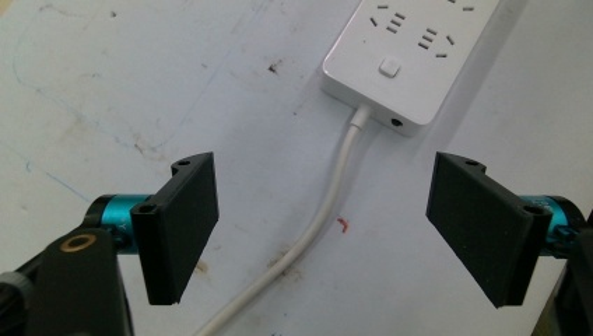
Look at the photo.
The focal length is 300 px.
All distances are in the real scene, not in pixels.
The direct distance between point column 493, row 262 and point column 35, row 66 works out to 14.0 inches.
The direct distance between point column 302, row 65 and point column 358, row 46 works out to 2.0 inches.
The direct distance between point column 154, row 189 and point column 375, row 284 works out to 7.2 inches.
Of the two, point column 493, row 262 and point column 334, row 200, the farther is point column 334, row 200.
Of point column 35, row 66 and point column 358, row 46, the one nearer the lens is point column 358, row 46.
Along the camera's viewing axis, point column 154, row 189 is 9.4 inches out.
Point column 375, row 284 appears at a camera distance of 8.6 inches.
